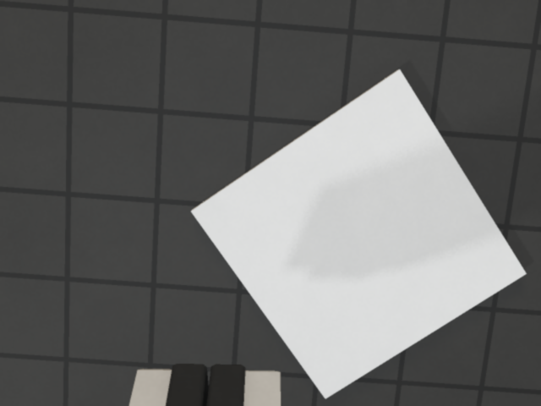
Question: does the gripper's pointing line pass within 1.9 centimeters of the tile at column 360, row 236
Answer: nope

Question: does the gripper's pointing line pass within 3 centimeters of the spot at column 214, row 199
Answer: yep

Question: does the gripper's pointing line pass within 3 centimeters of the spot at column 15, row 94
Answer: nope

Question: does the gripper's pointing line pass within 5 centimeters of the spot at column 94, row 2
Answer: nope

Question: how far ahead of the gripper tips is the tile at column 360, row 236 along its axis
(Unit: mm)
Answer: Something like 35 millimeters.

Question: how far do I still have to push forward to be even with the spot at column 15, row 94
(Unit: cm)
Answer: Something like 5.1 centimeters.

